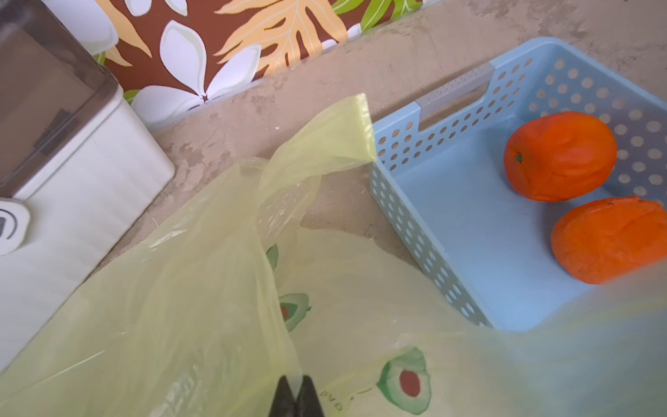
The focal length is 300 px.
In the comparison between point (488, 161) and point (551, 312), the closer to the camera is point (551, 312).
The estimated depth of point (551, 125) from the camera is 29 cm.
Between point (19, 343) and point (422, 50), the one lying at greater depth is point (422, 50).
